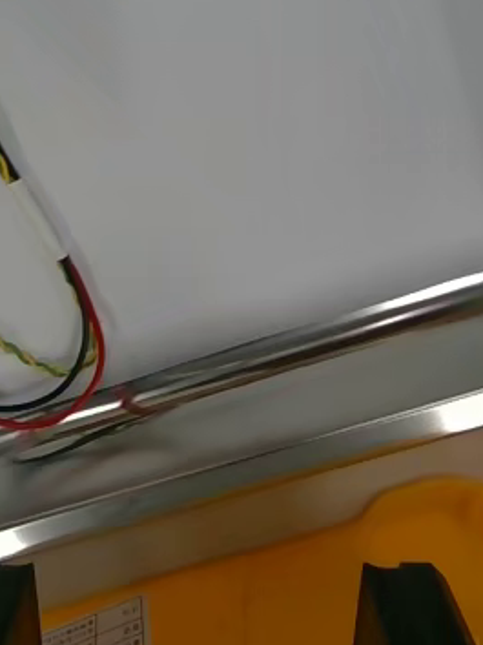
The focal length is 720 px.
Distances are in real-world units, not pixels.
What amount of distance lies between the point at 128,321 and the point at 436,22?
111 millimetres

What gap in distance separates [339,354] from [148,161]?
0.244 ft

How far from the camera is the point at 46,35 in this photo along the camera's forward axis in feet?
0.54

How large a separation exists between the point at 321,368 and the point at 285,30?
0.09 metres

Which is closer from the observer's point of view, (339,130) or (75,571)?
(339,130)

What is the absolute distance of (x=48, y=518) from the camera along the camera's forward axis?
0.20 meters

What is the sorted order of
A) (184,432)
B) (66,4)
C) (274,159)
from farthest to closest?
(184,432) → (274,159) → (66,4)

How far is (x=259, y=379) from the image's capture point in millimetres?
206

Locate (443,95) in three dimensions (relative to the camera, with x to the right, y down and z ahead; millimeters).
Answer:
(50, -56, 175)

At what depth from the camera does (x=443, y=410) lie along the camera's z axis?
18.6 centimetres

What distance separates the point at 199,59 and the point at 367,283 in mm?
76

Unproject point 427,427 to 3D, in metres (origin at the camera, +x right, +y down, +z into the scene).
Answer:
(0.047, 0.026, 0.188)

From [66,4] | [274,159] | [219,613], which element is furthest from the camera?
[219,613]

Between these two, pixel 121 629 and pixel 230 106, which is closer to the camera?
pixel 230 106

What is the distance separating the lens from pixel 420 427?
0.618 ft

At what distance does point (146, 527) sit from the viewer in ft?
0.78

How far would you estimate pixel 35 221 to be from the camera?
0.19 m

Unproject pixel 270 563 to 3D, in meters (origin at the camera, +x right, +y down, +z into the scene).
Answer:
(0.009, 0.074, 0.235)

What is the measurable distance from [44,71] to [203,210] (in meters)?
0.05

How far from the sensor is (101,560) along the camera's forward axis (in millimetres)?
242

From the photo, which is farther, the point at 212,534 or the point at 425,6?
the point at 212,534

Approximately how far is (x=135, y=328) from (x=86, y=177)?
46 mm

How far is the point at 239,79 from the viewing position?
171 millimetres
